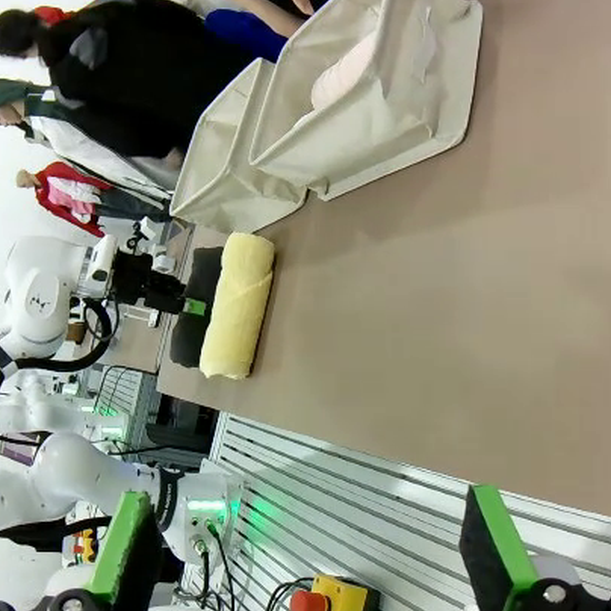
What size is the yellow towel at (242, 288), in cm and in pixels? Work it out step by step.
True size ≈ 21.0 cm
Opposite edges: (223, 374), (254, 236)
Size in pixels = sqrt((254 - 223)^2 + (374 - 236)^2) = 141 px
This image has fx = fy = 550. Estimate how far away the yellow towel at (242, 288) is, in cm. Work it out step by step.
Distance = focal length * true size / size in pixels = 550 * 21.0 / 141 = 81.9 cm
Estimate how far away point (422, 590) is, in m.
0.61
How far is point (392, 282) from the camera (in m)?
0.57
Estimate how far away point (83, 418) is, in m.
1.99
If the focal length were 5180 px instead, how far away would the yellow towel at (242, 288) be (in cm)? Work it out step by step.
Distance = focal length * true size / size in pixels = 5180 * 21.0 / 141 = 771.5 cm
